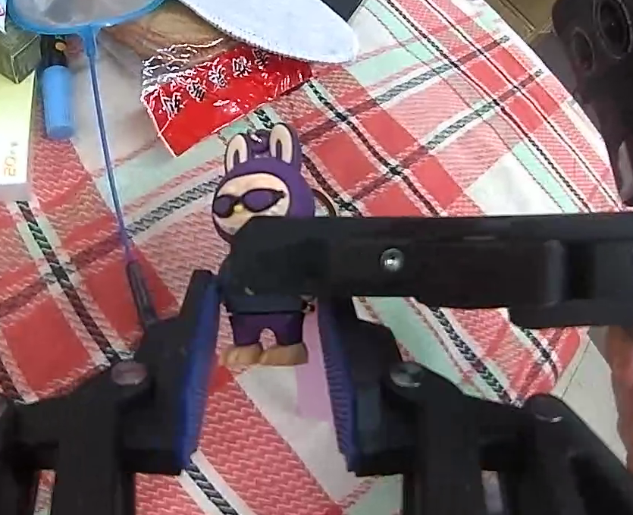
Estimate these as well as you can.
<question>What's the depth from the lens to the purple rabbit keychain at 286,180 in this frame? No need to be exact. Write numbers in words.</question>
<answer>one hundred seventeen millimetres</answer>
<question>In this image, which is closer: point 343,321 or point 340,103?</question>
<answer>point 343,321</answer>
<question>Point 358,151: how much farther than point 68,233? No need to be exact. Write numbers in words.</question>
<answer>eighty-nine millimetres</answer>
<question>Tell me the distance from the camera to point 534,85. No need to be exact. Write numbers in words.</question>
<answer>four hundred eight millimetres</answer>
